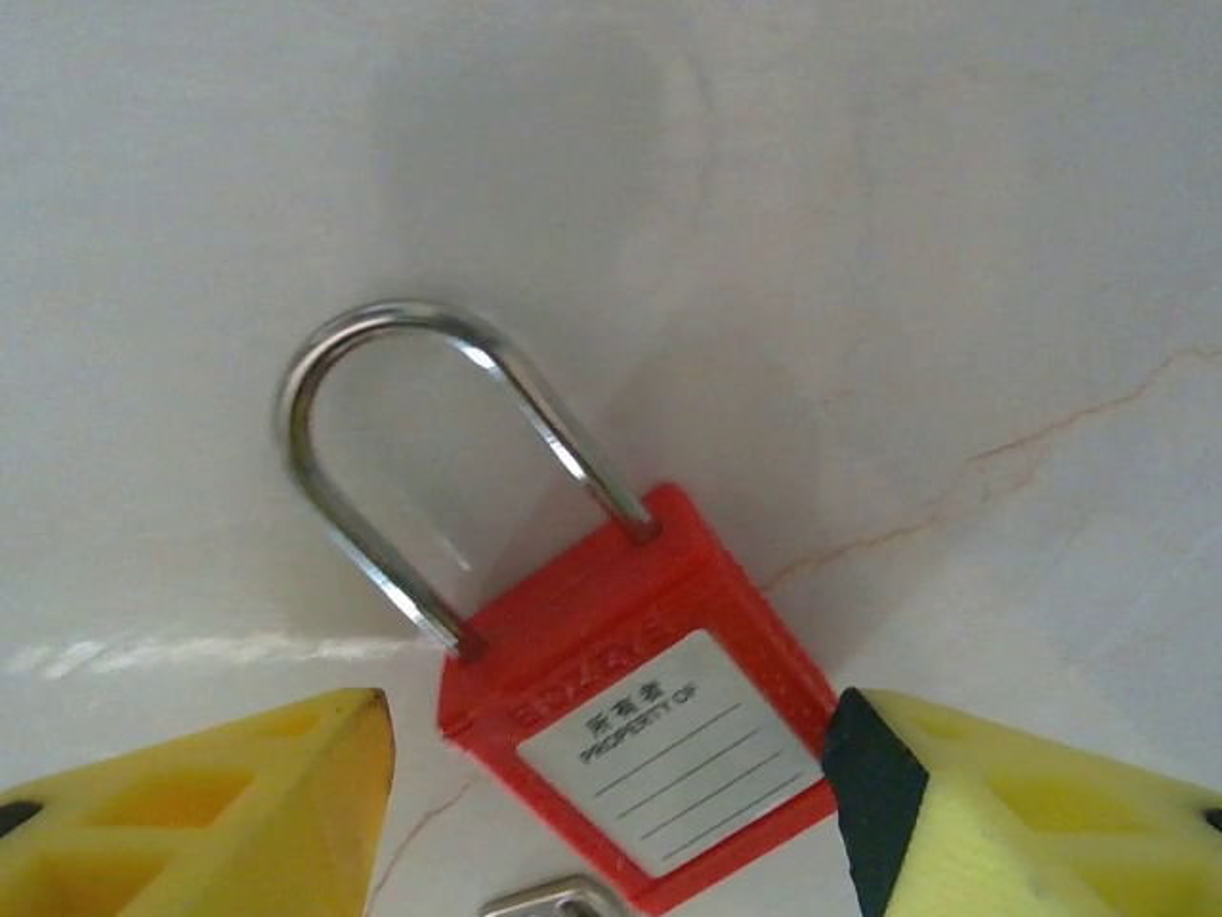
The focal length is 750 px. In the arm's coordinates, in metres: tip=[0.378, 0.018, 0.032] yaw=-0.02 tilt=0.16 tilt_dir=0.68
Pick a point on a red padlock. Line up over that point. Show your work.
Red padlock: at (659, 736)
Spot straight below the gripper: (618, 726)
Offset right in the picture ≈ 0.004 m
Offset up in the picture ≈ 0.001 m
Picture right, in the arm's axes = (cos(yaw), sin(yaw)) = (cos(-0.02), sin(-0.02)) = (1.000, -0.020)
Picture up, in the arm's axes = (-sin(yaw), cos(yaw)) = (0.020, 1.000)
Move = offset right × picture right + offset up × picture up = 0.004 × (1.000, -0.020) + 0.001 × (0.020, 1.000) = (0.004, 0.001) m
New position = tip + move = (0.378, 0.018) + (0.004, 0.001) = (0.382, 0.019) m
Length of the move = √(0.004² + 0.001²) = 0.004 m
Lined up to begin with (within 0.02 m)? 0.004 < 0.02, so yes
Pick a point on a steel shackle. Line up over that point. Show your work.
Steel shackle: at (363, 469)
Spot straight below the gripper: (618, 726)
Offset right in the picture ≈ -0.031 m
Offset up in the picture ≈ 0.030 m
Picture right, in the arm's axes = (cos(yaw), sin(yaw)) = (cos(-0.02), sin(-0.02)) = (1.000, -0.020)
Picture up, in the arm's axes = (-sin(yaw), cos(yaw)) = (0.020, 1.000)
Move = offset right × picture right + offset up × picture up = -0.031 × (1.000, -0.020) + 0.030 × (0.020, 1.000) = (-0.030, 0.031) m
New position = tip + move = (0.378, 0.018) + (-0.030, 0.031) = (0.348, 0.049) m
Length of the move = √((-0.030)² + 0.031²) = 0.043 m
Lined up to begin with (within 0.02 m)? 0.043 ≥ 0.02, so no
